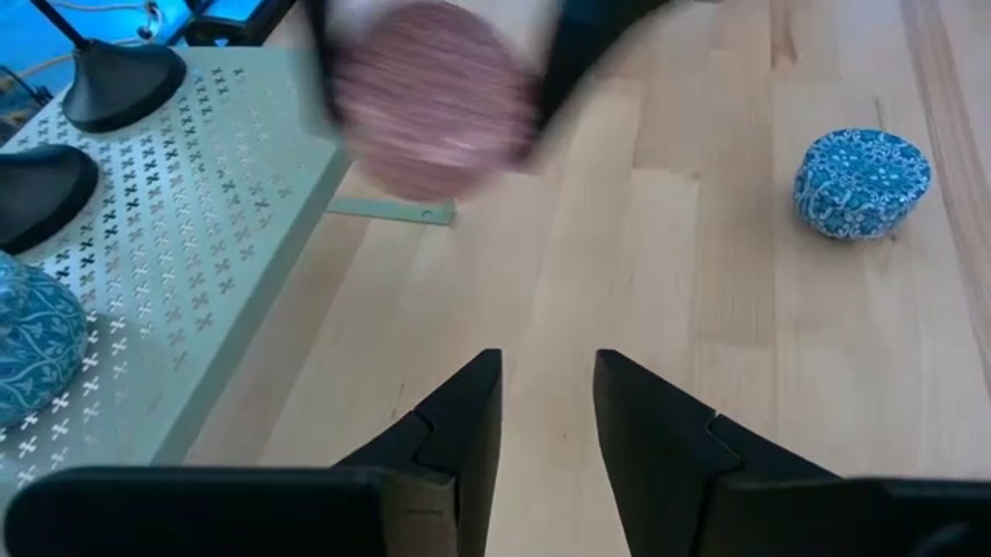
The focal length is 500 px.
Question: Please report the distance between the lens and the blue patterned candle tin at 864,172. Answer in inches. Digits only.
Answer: 11.3

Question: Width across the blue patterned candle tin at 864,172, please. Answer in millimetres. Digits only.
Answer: 63

